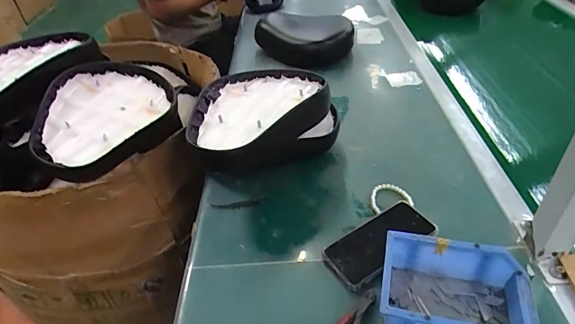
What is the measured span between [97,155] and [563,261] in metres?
0.734

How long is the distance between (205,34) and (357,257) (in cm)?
110.6

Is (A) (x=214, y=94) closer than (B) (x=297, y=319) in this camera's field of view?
No

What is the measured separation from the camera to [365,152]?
29.84 inches

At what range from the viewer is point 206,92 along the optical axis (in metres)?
0.723

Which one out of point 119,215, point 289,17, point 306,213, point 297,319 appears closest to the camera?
point 297,319

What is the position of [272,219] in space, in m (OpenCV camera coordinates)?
(-0.026, 0.097, 0.657)

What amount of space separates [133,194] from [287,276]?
0.351 metres

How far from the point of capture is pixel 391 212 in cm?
61.7

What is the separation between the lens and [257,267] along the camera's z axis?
57.5 cm

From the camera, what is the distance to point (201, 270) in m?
0.580

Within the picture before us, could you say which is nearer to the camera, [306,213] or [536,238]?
[536,238]

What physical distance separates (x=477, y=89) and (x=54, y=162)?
866 millimetres

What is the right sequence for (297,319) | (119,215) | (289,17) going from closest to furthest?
1. (297,319)
2. (119,215)
3. (289,17)

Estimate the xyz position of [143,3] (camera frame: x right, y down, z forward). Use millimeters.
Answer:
(-520, -572, 1407)

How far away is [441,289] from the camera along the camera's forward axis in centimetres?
51.6

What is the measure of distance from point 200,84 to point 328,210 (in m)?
0.642

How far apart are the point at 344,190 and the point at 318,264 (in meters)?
0.166

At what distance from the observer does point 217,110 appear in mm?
672

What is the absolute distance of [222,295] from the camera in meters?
0.539

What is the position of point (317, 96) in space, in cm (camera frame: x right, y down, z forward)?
(5.0, -11.1, 66.1)

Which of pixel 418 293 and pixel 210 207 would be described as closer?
pixel 418 293

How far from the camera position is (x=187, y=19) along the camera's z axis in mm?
1442
